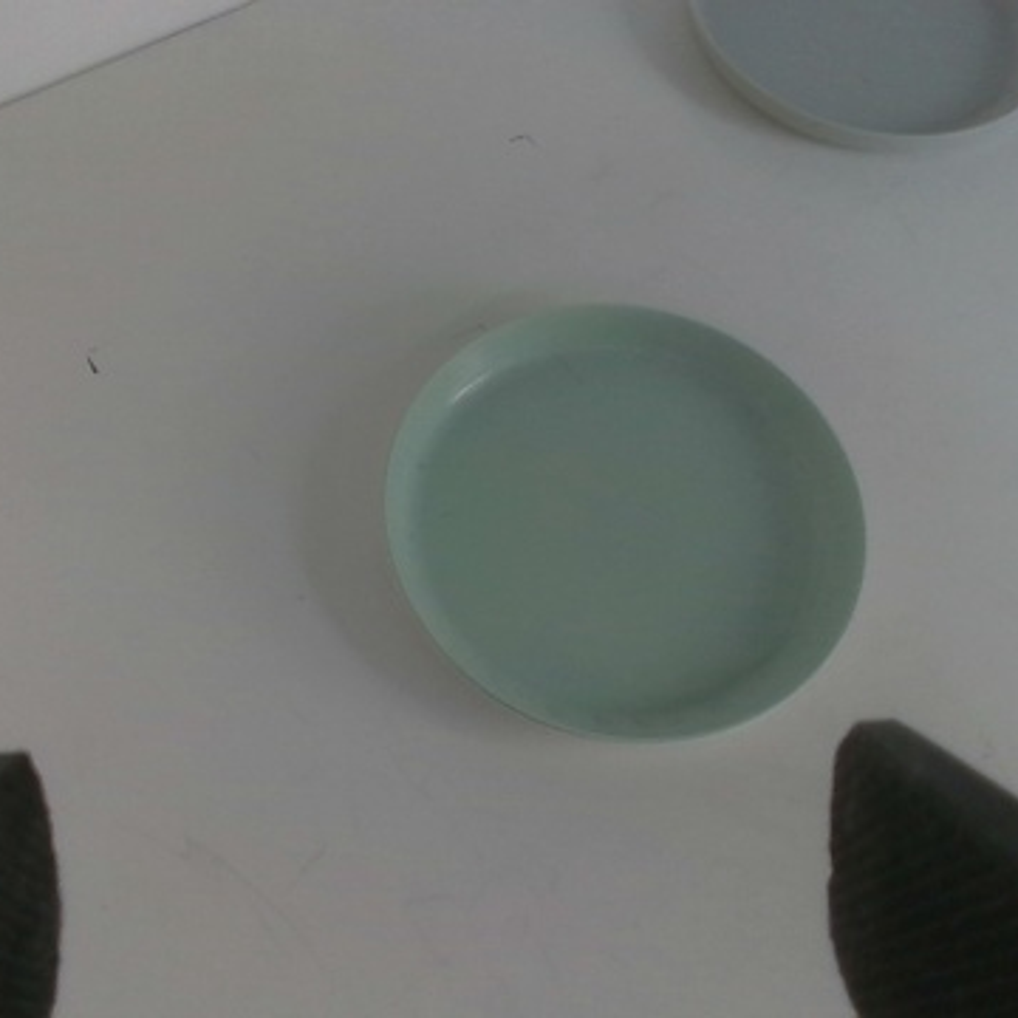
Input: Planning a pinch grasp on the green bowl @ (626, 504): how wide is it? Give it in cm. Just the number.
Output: 18.6
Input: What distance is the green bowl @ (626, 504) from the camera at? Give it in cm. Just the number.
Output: 53.0
